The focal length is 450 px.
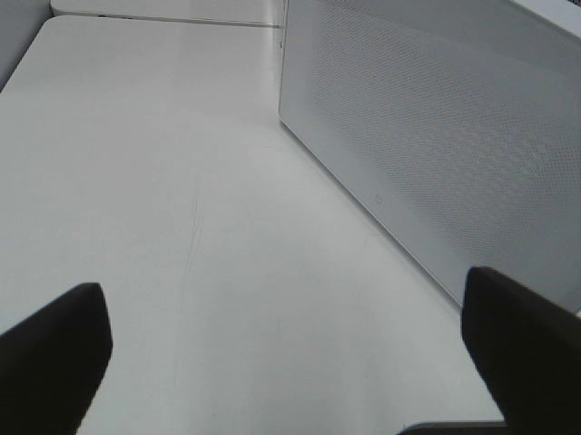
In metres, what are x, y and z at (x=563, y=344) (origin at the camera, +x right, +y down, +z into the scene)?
(0.050, 0.027, 0.083)

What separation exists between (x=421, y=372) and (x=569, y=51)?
10.22 inches

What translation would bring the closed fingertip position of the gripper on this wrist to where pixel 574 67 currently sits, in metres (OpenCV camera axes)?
(0.157, -0.104, 0.129)

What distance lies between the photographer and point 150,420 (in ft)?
1.091

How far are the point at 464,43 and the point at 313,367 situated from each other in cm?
26.8

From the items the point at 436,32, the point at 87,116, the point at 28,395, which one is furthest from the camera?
the point at 87,116

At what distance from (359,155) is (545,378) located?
36.6 cm

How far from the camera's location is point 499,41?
11.04 inches

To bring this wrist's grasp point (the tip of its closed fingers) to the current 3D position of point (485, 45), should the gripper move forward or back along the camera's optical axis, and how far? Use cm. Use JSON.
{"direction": "forward", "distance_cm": 16.9}

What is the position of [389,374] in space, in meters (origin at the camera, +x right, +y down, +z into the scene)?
(0.082, 0.144, 0.367)

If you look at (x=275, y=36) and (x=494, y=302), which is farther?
(x=275, y=36)

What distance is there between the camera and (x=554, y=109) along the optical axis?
0.269 meters

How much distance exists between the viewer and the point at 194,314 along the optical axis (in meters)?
0.388

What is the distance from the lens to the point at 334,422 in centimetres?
34.0

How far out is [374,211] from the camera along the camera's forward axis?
0.463 metres

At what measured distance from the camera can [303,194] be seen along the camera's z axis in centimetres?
48.7

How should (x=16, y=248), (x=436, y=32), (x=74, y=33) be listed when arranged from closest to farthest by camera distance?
(x=436, y=32)
(x=16, y=248)
(x=74, y=33)

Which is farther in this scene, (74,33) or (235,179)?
(74,33)

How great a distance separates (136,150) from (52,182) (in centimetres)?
9.2

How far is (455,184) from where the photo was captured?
356 millimetres

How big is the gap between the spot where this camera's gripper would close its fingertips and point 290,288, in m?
0.295

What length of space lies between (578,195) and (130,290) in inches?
13.77

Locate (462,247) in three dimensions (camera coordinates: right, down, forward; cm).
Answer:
(14.5, 4.2, 37.5)

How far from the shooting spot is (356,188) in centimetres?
47.5

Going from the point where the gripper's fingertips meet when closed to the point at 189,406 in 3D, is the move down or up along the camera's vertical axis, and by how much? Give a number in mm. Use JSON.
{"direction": "down", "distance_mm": 126}

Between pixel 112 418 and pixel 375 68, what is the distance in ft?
1.123
